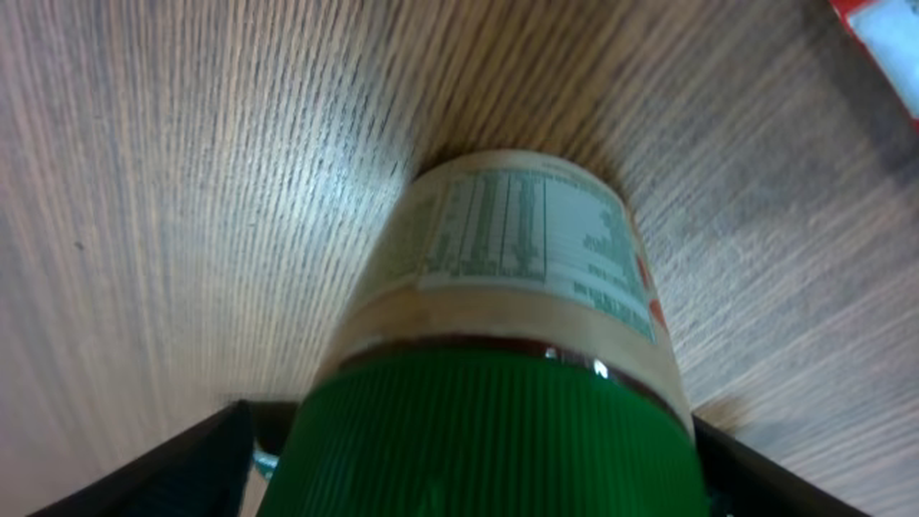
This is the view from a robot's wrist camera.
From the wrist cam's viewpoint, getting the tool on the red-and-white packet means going up.
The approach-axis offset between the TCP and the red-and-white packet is 1.7 cm.
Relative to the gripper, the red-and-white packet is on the right.
